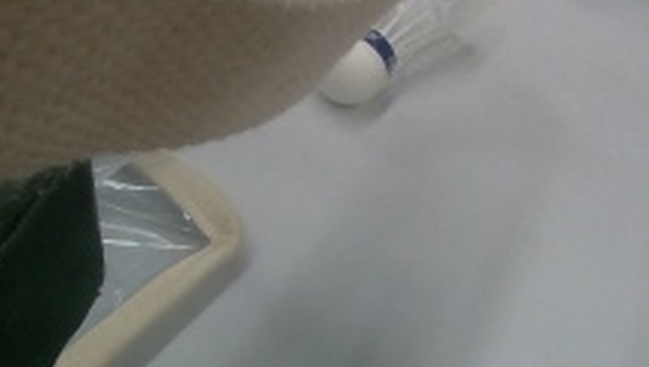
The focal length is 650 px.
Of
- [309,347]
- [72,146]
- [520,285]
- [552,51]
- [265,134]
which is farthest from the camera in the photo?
[552,51]

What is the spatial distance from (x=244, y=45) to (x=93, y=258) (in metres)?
0.042

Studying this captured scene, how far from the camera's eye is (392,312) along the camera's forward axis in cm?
17.8

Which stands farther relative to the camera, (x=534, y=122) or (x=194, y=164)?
(x=534, y=122)

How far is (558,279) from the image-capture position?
196mm

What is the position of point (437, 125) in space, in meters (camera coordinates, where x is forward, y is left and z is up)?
(0.232, -0.041, 0.021)

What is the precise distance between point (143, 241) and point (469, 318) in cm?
9.1

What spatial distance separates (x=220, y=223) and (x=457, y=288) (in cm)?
7.0

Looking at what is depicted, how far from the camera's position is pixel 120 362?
0.151 metres

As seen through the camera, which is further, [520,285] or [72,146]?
[520,285]

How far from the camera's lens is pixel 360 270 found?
186 mm

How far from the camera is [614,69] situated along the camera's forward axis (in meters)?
0.277

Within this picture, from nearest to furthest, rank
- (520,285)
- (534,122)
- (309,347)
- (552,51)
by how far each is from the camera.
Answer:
(309,347), (520,285), (534,122), (552,51)

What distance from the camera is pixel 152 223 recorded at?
0.578 feet

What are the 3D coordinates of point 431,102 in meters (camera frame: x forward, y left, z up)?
(0.241, -0.040, 0.031)

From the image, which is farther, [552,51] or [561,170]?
[552,51]

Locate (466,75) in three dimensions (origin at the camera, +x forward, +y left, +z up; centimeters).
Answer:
(25.5, -5.7, 4.4)

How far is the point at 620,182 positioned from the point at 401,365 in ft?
0.382

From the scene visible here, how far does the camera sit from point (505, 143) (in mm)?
232

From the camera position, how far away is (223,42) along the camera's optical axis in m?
0.060

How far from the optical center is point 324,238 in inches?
7.50

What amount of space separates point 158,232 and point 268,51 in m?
0.118

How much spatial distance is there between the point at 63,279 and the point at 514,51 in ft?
0.764
